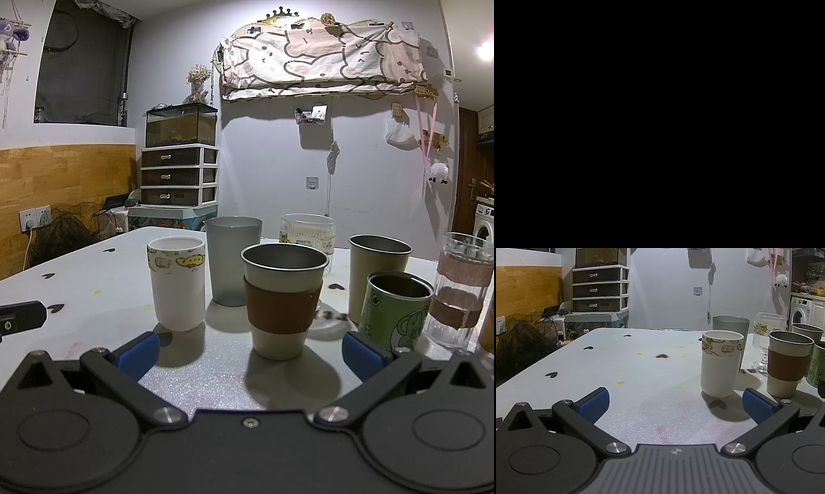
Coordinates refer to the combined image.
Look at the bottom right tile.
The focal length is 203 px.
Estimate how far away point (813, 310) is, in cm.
237.2
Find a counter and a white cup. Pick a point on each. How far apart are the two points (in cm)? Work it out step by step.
Counter: pixel (627, 361), depth ~ 46.9 cm
White cup: pixel (720, 364), depth ~ 29.6 cm
Offset in the image plane ~ 18.0 cm
Depth offset = 46.9 - 29.6 = 17.3 cm
Straight-line distance = sqrt(offset in the image plane**2 + depth offset**2) = sqrt(18.0**2 + 17.3**2) = 25.0 cm
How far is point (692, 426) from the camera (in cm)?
25.3
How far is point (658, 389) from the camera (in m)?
0.35
